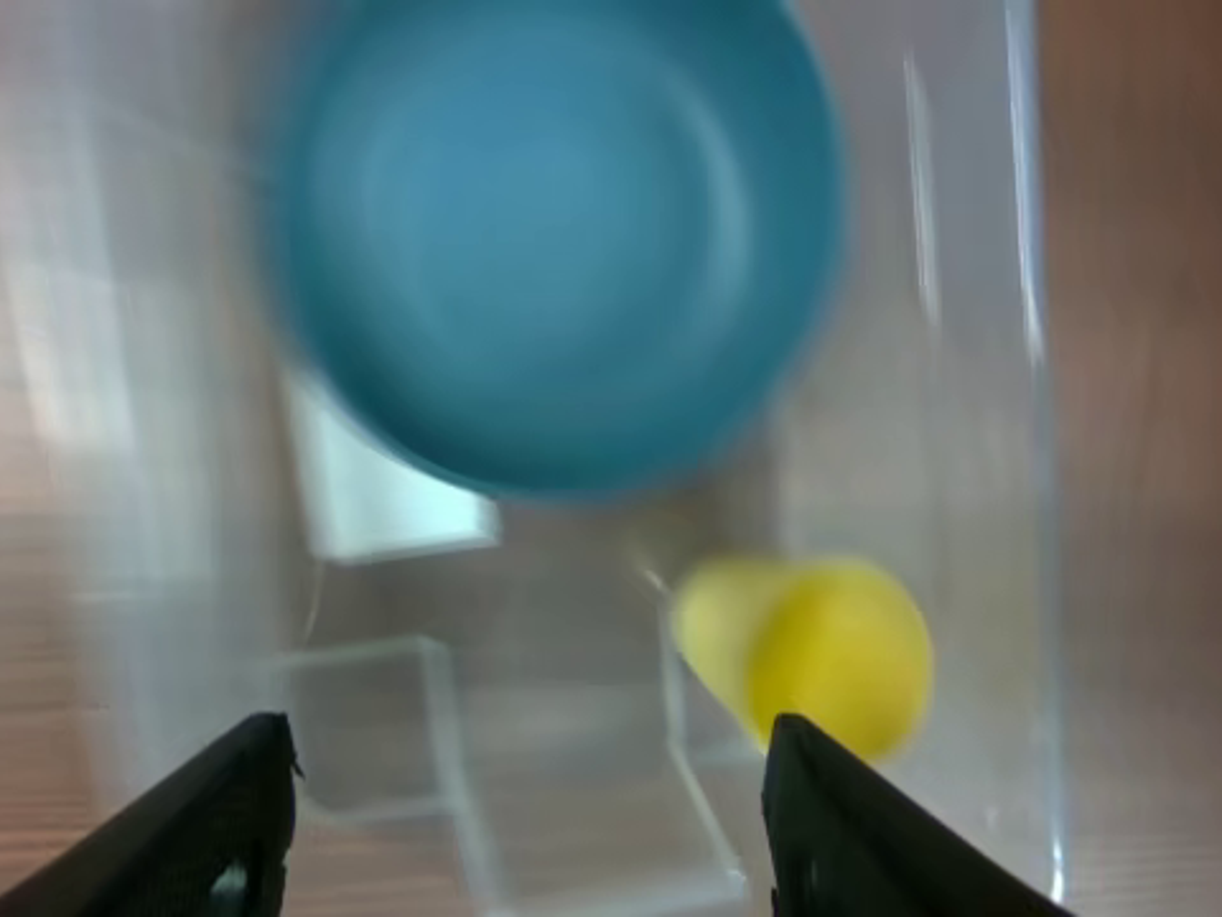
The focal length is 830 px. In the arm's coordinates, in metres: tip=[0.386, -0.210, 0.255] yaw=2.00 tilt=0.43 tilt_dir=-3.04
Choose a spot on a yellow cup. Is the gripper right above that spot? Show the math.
Yellow cup: pixel (798, 666)
Where the gripper would land: (443, 508)
Offset right in the image ≈ 0.109 m
Offset up in the image ≈ -0.040 m
Image right, in the arm's axes = (cos(yaw), sin(yaw)) = (cos(2.00), sin(2.00)) = (-0.416, 0.909)
Image up, in the arm's axes = (-sin(yaw), cos(yaw)) = (-0.909, -0.416)
Move = offset right × image right + offset up × image up = 0.109 × (-0.416, 0.909) + (-0.040) × (-0.909, -0.416) = (-0.009, 0.116) m
New position = tip + move = (0.386, -0.210) + (-0.009, 0.116) = (0.377, -0.094) m
Length of the move = √((-0.009)² + 0.116²) = 0.116 m
Lined up (within 0.02 m)? 0.116 ≥ 0.02, so no
